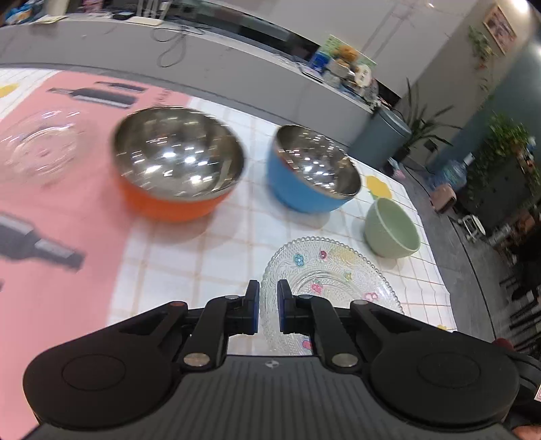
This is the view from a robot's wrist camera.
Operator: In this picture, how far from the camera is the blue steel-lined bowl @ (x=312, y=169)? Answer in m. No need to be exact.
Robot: Around 0.34 meters.
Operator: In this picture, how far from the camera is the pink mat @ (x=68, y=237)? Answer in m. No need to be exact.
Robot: Around 0.18 meters.
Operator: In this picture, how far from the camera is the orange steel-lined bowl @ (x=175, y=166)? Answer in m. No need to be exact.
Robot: Around 0.24 meters.
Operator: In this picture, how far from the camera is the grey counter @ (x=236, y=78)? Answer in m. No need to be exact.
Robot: Around 1.22 meters.
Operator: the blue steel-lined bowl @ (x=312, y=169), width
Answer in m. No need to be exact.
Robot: Around 0.12 meters.
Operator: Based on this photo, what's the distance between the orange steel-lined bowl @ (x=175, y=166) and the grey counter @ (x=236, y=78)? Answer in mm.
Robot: Around 1245 millimeters.
